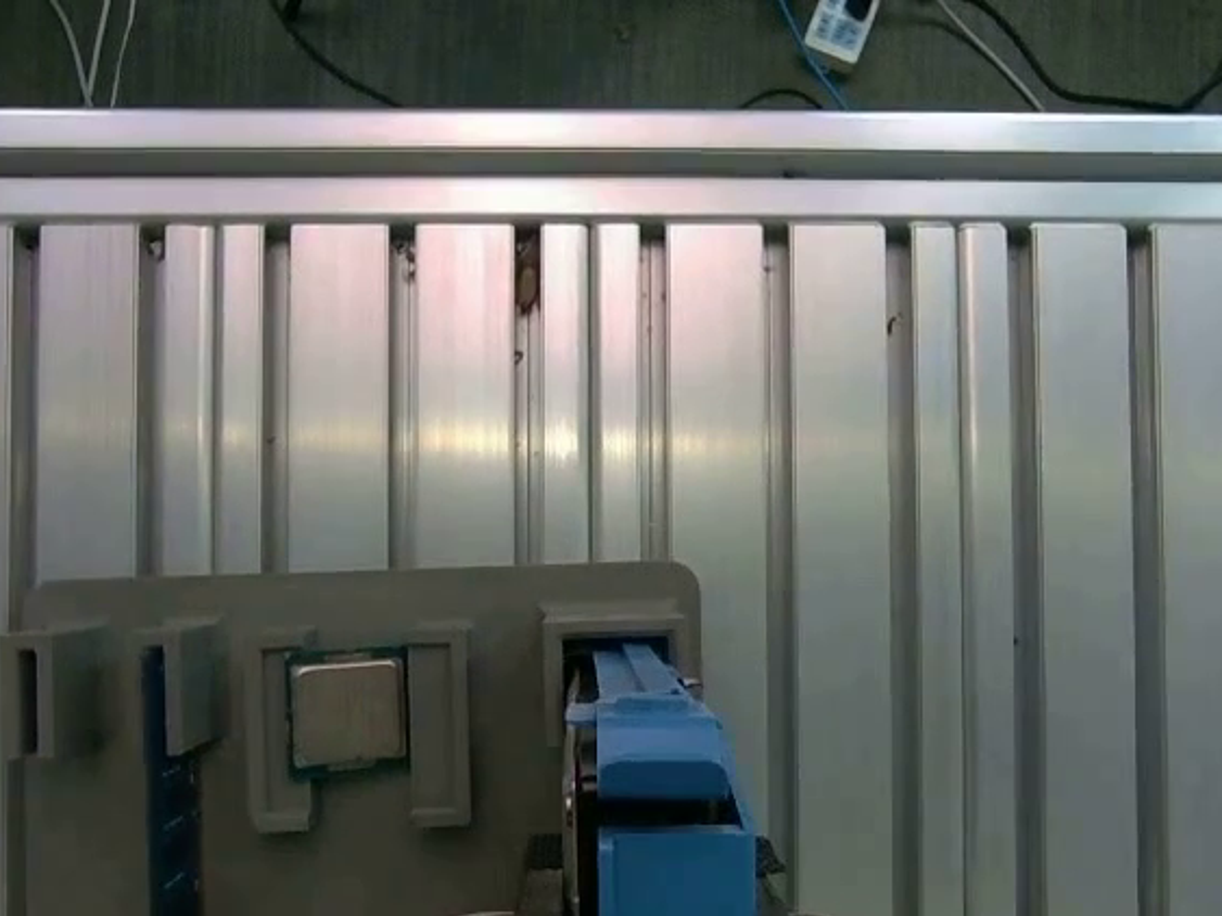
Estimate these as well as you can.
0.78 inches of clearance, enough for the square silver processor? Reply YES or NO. NO
